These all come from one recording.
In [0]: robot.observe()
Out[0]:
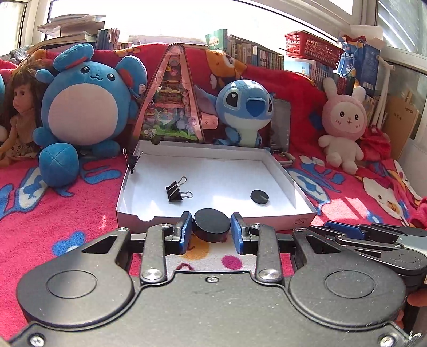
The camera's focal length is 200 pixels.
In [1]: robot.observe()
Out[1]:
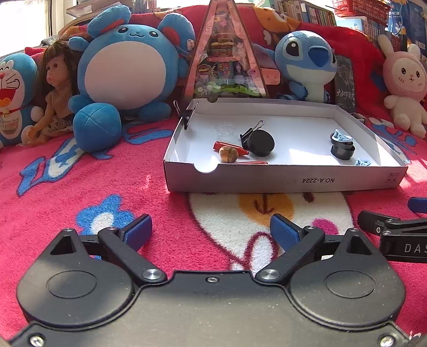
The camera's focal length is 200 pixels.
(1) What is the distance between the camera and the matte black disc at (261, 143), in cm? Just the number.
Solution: 23.7
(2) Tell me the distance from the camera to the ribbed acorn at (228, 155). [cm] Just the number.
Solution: 22.2
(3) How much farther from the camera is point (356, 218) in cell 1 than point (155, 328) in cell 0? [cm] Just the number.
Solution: 11.8
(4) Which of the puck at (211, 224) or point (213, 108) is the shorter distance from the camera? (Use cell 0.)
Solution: puck at (211, 224)
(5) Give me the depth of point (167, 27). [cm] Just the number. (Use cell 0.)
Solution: 57.1
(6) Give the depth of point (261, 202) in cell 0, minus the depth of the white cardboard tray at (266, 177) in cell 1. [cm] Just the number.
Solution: 16.4
